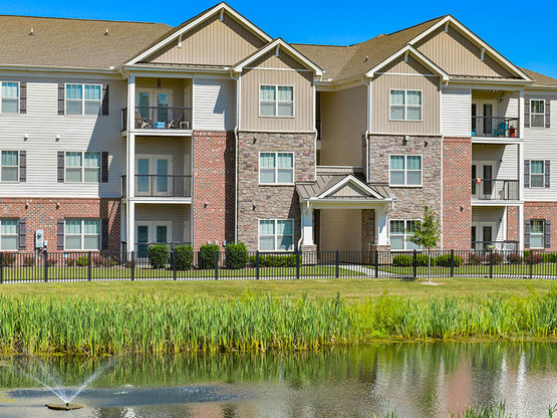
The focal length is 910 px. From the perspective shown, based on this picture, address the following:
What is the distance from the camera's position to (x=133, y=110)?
41.3 m

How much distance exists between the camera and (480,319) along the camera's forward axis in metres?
24.5

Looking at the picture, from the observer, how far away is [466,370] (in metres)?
20.9

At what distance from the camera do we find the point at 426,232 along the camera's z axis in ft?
117

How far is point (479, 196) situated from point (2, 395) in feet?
106

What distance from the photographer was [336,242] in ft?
150

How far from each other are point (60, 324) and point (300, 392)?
6407 mm

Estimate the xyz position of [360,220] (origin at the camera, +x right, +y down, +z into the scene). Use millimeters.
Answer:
(3987, 559, 44019)

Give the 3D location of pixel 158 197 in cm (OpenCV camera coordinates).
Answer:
(-552, -53, 4175)

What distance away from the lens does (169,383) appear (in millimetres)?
19341

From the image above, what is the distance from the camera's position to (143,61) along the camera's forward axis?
4129 cm

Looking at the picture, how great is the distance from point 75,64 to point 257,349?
79.0 ft

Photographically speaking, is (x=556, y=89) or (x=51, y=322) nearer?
(x=51, y=322)

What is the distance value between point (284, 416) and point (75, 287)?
53.3ft

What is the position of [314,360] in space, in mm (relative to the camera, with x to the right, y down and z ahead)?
(866, 3619, 21788)

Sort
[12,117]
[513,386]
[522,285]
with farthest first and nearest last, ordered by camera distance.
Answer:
[12,117], [522,285], [513,386]

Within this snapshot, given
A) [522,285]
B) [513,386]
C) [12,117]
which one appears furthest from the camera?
[12,117]

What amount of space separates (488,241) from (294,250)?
927cm

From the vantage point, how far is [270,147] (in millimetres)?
42288

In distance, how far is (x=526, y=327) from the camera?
25.4 m

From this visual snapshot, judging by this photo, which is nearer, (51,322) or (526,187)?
(51,322)

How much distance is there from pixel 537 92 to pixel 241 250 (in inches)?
751

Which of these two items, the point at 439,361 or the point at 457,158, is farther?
the point at 457,158
